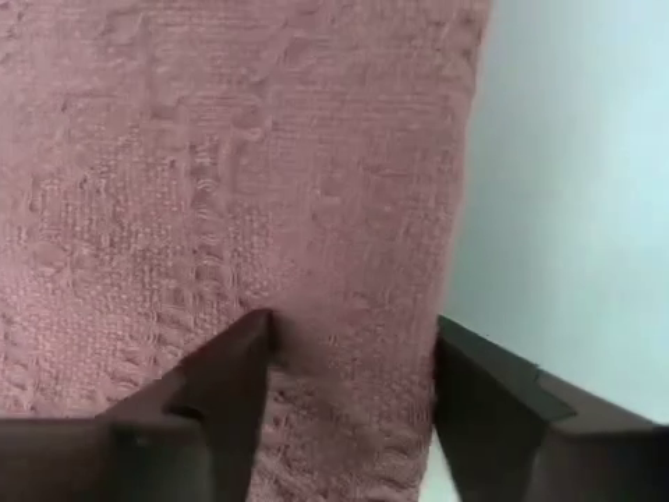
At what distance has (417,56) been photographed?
90 mm

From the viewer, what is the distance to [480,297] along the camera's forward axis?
103 millimetres

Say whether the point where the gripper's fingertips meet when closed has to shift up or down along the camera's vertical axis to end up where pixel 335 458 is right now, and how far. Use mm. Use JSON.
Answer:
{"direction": "down", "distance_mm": 29}

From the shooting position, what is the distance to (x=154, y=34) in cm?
9.6

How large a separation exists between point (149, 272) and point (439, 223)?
0.219 ft

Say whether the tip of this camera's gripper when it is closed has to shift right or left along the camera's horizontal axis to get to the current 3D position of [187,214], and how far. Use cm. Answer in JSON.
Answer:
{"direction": "left", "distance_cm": 3.6}

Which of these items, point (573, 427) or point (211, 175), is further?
point (211, 175)

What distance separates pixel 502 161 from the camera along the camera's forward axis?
9.6 centimetres

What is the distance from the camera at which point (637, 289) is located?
0.329ft

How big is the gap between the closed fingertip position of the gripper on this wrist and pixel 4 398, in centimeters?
9.5

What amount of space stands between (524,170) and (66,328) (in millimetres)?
114

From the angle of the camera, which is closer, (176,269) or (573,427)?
(573,427)

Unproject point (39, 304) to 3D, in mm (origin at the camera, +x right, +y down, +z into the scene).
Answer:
(-75, 14, 109)

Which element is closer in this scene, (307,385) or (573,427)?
(573,427)

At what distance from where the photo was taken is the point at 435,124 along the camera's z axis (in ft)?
0.299

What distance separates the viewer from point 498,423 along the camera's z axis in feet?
0.234

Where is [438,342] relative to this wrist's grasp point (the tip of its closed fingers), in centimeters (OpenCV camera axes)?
(1.8, -0.1, -1.8)

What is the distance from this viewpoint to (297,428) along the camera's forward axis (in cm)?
10.4

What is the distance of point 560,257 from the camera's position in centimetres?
10.1

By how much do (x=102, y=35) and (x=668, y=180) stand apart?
0.404 ft

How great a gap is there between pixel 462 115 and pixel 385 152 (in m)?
0.016

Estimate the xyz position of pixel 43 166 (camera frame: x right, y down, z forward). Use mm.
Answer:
(-70, -20, 103)

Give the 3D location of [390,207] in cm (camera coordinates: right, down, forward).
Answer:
(1.1, -0.9, 9.4)

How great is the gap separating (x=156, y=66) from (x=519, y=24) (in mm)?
75

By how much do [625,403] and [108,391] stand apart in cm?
12.2
